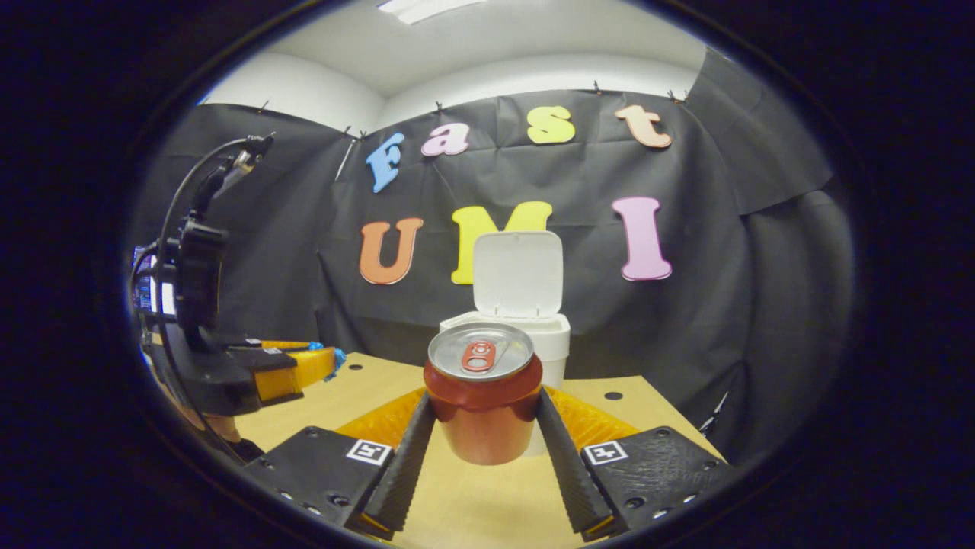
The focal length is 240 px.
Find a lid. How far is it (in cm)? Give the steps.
Location: (516, 254)
Edge pixels: (473, 274), (562, 274)
Apparent size = 562 - 473 = 89 px
True size ~ 19.1 cm
Depth = focal length * true size / apparent size = 240 * 19.1 / 89 = 51.5 cm
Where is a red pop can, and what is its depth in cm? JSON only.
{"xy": [482, 372], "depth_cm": 10.2}
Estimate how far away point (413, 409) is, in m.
0.105
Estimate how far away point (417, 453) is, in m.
0.076
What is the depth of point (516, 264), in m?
0.510
